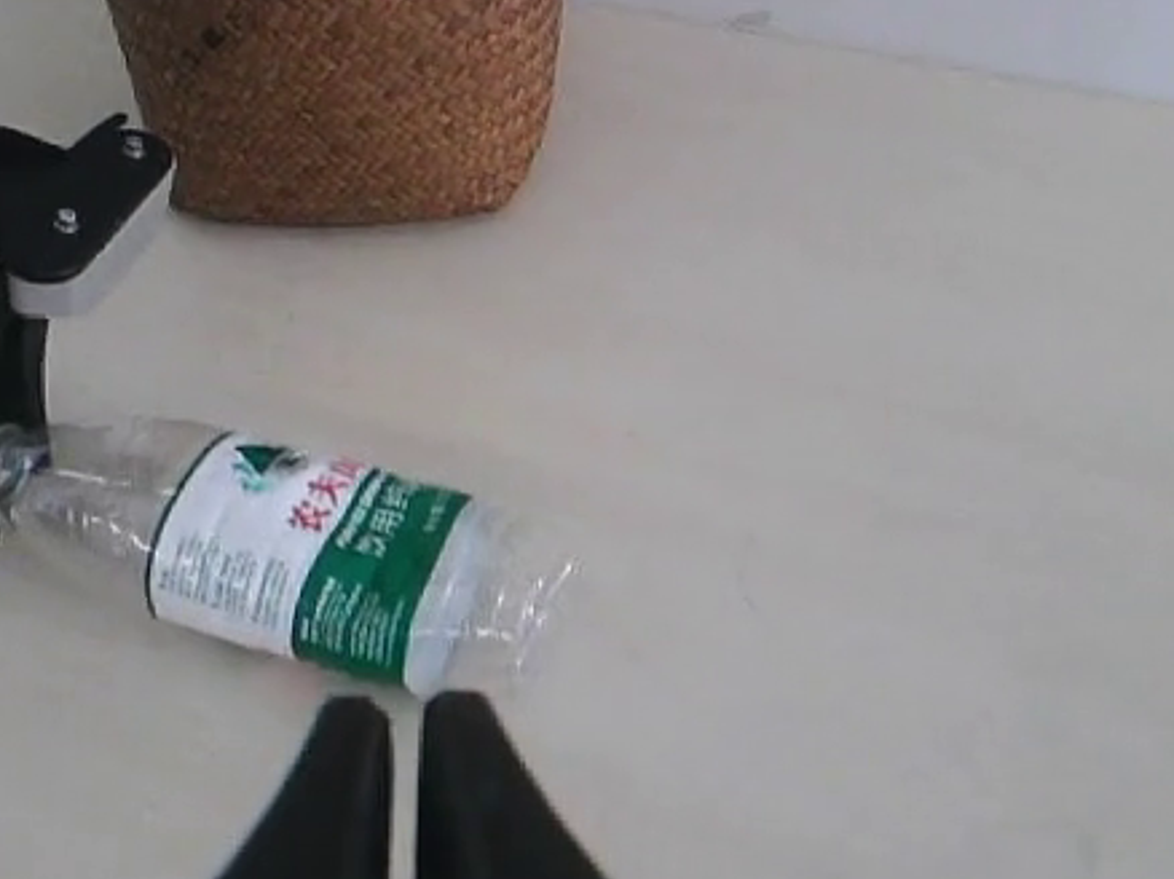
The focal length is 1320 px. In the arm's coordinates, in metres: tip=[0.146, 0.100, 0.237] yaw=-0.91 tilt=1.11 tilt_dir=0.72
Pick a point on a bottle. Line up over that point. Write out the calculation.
Bottle: at (368, 572)
Where the gripper would land: below the image
Error right in the image ~ -0.033 m
Error up in the image ~ 0.187 m
Image right, in the arm's axes = (cos(yaw), sin(yaw)) = (cos(-0.91), sin(-0.91)) = (0.614, -0.790)
Image up, in the arm's axes = (-sin(yaw), cos(yaw)) = (0.790, 0.614)
Move = error right * image right + error up * image up = -0.033 * (0.614, -0.790) + 0.187 * (0.790, 0.614) = (0.127, 0.141) m
Target = tip + move = (0.146, 0.100) + (0.127, 0.141) = (0.273, 0.241) m
Distance to move = sqrt(0.127**2 + 0.141**2) = 0.190 m
Already lined up (within 0.02 m)? 0.190 >= 0.02, so no
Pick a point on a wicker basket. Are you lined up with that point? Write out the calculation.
Wicker basket: at (339, 14)
Where the gripper would land: below the image
Error right in the image ~ -0.045 m
Error up in the image ~ 0.407 m
Image right, in the arm's axes = (cos(yaw), sin(yaw)) = (cos(-0.91), sin(-0.91)) = (0.614, -0.790)
Image up, in the arm's axes = (-sin(yaw), cos(yaw)) = (0.790, 0.614)
Move = error right * image right + error up * image up = -0.045 * (0.614, -0.790) + 0.407 * (0.790, 0.614) = (0.294, 0.285) m
Target = tip + move = (0.146, 0.100) + (0.294, 0.285) = (0.440, 0.385) m
Distance to move = sqrt(0.294**2 + 0.285**2) = 0.409 m
Lined up (within 0.02 m)? 0.409 >= 0.02, so no
